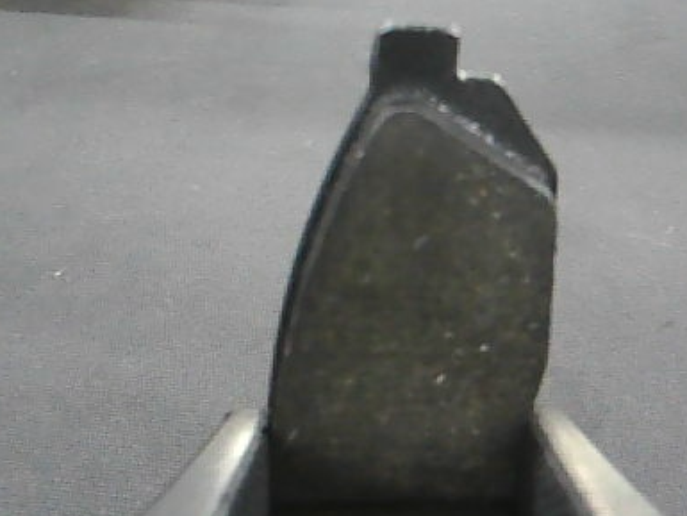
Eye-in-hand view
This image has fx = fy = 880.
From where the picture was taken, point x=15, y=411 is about 0.470 m away.
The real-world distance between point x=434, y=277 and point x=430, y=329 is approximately 0.007 m.
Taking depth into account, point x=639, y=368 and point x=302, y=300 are 0.407 m apart.
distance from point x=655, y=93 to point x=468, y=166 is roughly 0.712 m
